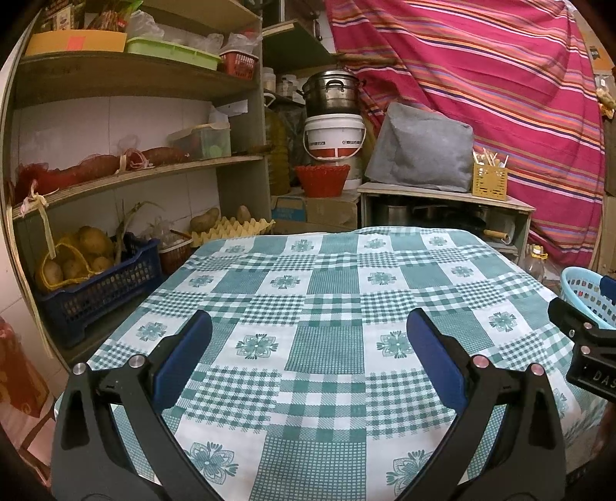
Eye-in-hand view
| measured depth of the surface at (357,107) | 100.4 centimeters |
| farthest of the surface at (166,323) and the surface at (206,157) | The surface at (206,157) |
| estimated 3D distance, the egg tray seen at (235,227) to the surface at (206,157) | 29.6 centimeters |
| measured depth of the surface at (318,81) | 93.2 centimeters |
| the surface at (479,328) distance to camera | 22.8 centimeters |
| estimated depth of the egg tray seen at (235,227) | 88.0 centimeters |
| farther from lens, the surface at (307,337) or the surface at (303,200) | The surface at (303,200) |
